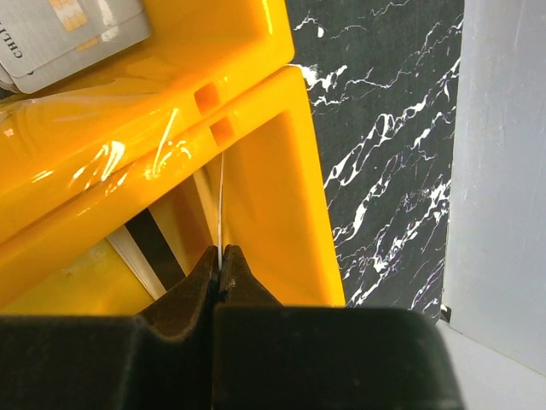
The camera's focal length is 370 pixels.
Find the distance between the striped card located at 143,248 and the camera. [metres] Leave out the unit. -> 0.176
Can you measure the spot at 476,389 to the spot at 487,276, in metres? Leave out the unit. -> 0.169
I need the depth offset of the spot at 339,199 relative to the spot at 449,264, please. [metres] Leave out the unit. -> -0.262
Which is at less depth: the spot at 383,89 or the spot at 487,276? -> spot at 383,89
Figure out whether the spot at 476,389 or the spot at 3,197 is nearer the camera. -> spot at 3,197
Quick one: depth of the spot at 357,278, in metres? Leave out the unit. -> 0.357
